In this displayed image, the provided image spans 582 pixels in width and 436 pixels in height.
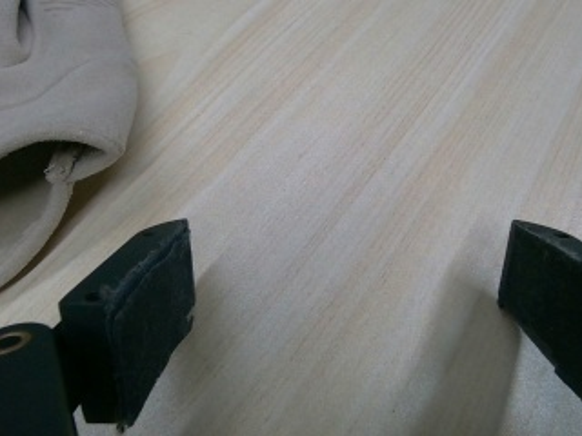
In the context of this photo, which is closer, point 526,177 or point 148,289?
point 148,289

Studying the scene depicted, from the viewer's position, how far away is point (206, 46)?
0.507ft

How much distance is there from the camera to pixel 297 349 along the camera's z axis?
0.333 feet

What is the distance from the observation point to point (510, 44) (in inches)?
5.84

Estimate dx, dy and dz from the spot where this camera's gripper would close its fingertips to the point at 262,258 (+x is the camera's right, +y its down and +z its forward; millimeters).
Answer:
(-24, 4, 0)

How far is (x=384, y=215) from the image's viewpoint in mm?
118

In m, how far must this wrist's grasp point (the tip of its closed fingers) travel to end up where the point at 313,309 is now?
0.021

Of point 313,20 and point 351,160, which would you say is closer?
point 351,160

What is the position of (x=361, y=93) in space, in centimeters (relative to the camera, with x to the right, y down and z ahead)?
(2.5, -4.4, 14.0)

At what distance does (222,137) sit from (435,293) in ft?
0.273

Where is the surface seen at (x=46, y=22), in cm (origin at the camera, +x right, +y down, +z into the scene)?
(-8.4, -6.8, 14.1)

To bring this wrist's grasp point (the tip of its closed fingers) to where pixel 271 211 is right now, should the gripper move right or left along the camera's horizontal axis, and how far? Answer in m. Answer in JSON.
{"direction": "left", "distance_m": 0.022}

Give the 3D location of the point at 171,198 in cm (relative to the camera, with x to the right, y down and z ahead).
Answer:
(-3.7, -0.6, 12.4)

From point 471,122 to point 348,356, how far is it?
8.9cm

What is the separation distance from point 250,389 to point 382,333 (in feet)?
0.120

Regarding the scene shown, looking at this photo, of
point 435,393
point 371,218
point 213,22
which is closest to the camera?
point 435,393

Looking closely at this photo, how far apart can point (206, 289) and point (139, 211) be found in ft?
0.110

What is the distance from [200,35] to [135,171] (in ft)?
0.215

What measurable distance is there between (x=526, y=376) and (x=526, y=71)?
10.9cm

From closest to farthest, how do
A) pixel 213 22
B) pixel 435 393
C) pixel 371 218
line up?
pixel 435 393 < pixel 371 218 < pixel 213 22

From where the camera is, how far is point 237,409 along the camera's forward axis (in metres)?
0.096

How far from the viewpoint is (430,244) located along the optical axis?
0.113m

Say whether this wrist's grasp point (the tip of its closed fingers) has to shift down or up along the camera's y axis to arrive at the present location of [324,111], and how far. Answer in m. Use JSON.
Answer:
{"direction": "up", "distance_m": 0.044}

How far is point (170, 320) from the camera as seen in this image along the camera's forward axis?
0.261ft

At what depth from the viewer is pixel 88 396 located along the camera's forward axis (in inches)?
2.54

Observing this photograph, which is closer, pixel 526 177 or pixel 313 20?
pixel 526 177

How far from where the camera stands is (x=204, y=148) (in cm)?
13.2
